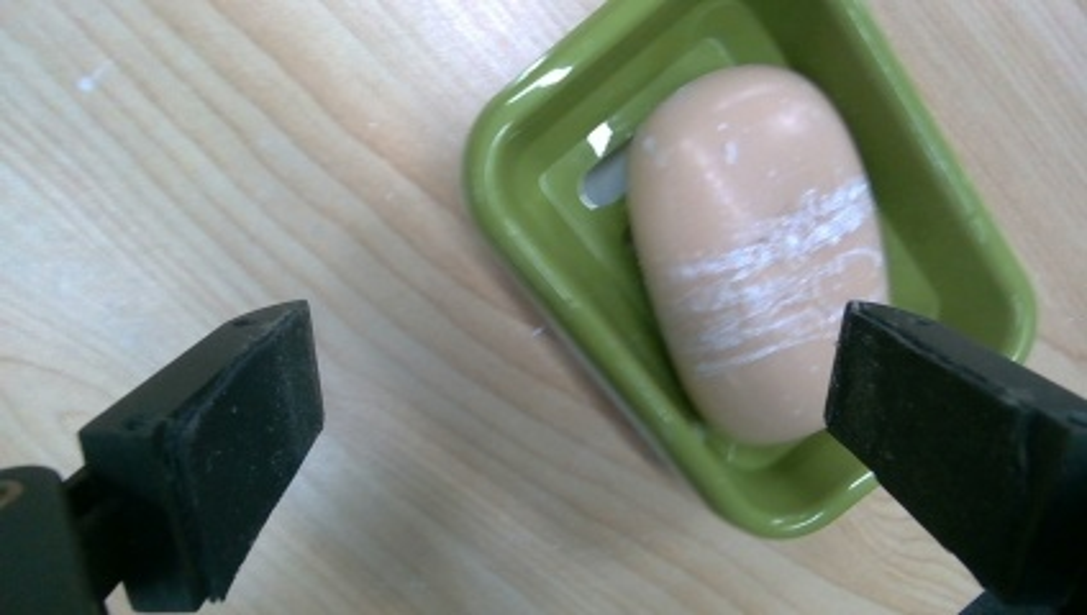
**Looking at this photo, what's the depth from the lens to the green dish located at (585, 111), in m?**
about 0.139 meters

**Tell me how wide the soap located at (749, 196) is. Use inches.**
about 2.1 inches

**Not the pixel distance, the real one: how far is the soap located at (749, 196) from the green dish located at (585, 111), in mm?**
about 46 millimeters

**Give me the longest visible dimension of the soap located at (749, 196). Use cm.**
about 8.7 centimeters

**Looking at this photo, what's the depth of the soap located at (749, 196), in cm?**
about 11.8 centimeters

